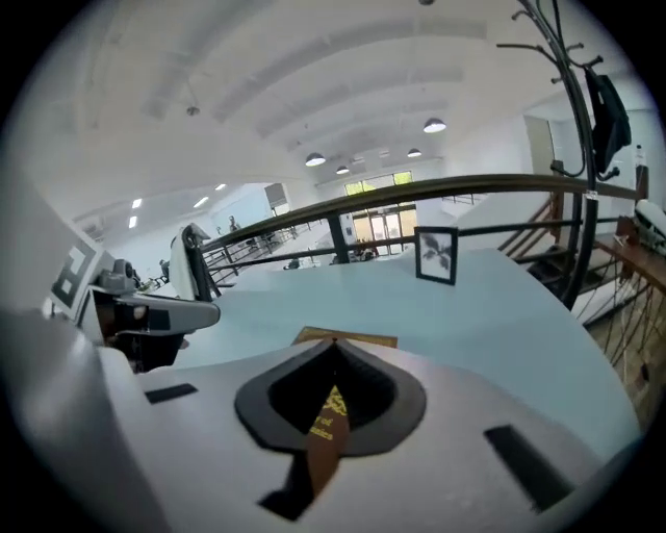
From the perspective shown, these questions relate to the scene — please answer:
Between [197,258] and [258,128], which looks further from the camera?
[258,128]

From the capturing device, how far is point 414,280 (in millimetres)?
428

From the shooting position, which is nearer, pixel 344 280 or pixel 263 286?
pixel 344 280

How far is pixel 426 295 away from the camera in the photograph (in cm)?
36.0

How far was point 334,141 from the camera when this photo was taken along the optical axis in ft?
15.69

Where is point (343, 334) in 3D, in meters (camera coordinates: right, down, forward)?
(0.015, 0.161, 0.319)

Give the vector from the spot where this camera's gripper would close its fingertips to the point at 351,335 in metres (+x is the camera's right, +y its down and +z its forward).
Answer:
(0.037, 0.106, 0.204)

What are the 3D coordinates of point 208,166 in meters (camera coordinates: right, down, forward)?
(-2.703, -1.992, 2.442)

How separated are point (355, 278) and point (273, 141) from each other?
546.1cm

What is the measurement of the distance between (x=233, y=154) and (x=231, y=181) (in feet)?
2.19

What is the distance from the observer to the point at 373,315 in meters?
0.35

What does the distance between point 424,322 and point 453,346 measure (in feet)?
0.26

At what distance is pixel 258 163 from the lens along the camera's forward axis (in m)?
3.66

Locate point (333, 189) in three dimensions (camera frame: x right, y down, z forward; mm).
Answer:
(-152, -3215, 6762)

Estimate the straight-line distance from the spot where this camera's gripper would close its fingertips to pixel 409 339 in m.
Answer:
0.23

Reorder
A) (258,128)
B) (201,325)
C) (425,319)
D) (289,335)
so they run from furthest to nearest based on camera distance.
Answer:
(258,128)
(289,335)
(425,319)
(201,325)

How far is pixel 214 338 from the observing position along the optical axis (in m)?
0.38

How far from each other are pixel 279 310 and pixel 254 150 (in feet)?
15.89

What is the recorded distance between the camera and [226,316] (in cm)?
48.7

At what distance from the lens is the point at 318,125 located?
3.78 m

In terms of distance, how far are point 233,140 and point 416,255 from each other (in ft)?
15.46

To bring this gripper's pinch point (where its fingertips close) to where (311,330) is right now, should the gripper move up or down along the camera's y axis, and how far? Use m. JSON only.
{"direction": "down", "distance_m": 0.116}

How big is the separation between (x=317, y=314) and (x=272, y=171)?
506.5 cm

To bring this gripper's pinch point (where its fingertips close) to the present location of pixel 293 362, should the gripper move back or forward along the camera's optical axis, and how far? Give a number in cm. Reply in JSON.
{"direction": "back", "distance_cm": 3.5}

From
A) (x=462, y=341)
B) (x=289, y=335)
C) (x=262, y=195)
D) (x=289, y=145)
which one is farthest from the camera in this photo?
(x=262, y=195)

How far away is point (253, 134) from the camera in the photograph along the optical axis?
3.33 meters

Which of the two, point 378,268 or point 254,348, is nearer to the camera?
point 254,348
